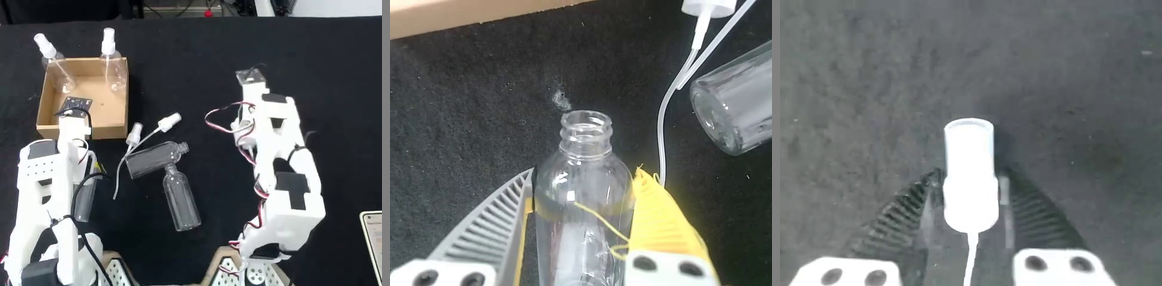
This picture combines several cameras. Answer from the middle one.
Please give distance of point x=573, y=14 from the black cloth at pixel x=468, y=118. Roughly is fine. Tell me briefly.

roughly 10cm

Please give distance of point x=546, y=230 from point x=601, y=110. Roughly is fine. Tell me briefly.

roughly 9cm

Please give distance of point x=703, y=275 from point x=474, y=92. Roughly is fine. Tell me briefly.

roughly 17cm

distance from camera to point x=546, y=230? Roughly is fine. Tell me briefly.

Around 12cm.

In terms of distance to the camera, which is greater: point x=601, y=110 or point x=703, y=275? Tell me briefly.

Point x=601, y=110, I'd say.

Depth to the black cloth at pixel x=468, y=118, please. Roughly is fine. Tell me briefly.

Depth: 19cm.

